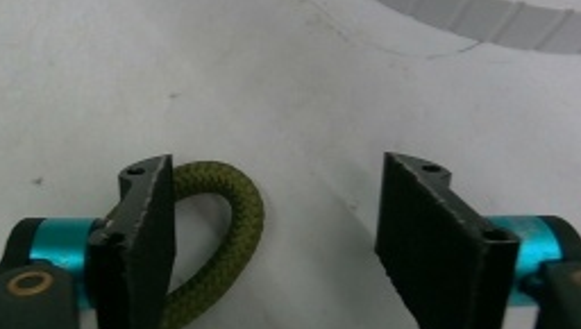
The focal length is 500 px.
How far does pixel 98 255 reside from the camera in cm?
6.3

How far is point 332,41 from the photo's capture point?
0.122 meters

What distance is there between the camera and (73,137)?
11.1 cm

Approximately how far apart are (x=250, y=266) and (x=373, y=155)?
37mm

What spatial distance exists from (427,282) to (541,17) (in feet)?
0.234

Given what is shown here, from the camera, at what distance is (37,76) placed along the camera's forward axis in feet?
0.379

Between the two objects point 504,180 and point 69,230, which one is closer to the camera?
point 69,230

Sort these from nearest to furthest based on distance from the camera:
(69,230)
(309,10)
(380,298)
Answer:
(69,230), (380,298), (309,10)

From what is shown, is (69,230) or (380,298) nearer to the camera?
(69,230)

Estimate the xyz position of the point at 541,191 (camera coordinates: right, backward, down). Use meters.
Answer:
(0.053, -0.112, 0.006)

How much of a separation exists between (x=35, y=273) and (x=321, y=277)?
0.058 meters

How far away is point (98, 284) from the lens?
0.208 ft

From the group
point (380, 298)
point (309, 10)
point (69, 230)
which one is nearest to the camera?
point (69, 230)

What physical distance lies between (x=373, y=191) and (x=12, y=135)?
85 mm

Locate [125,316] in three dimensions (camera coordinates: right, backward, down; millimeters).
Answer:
(-22, -64, 20)

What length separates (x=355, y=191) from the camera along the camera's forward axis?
0.110m

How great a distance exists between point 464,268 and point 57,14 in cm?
11.1

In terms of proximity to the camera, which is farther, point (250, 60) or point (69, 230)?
point (250, 60)

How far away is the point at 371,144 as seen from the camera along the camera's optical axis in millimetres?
114

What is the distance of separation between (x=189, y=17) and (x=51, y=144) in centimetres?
4.6

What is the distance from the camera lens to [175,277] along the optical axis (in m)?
0.102

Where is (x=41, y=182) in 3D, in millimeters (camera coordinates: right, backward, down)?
(-57, -107, 4)

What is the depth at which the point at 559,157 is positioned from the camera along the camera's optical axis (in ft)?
0.376
